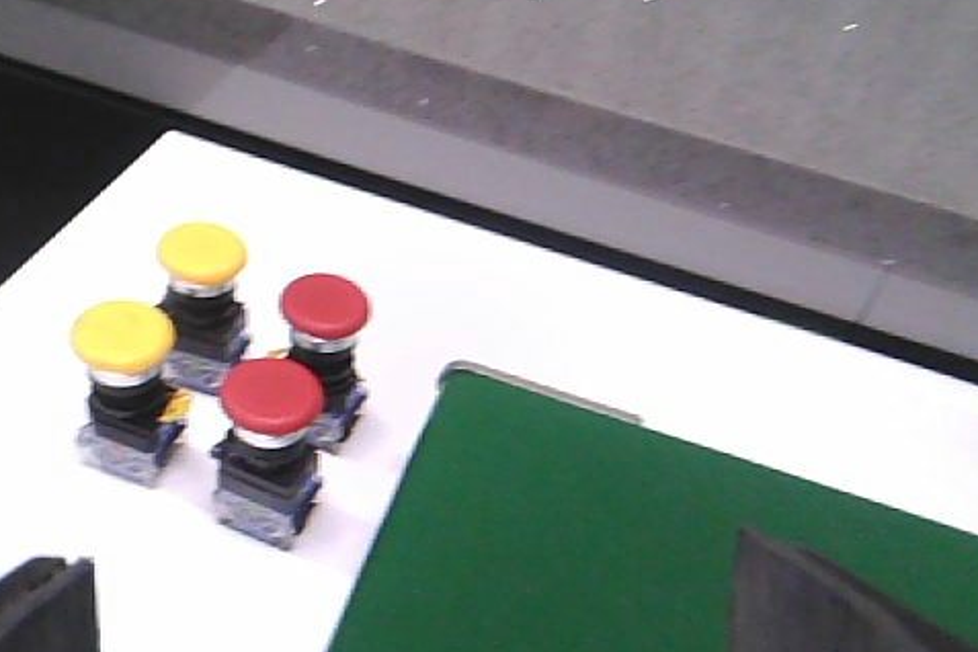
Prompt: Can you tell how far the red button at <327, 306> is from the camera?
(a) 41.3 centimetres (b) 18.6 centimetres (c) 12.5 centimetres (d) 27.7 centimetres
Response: a

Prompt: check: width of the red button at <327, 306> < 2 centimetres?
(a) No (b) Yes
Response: a

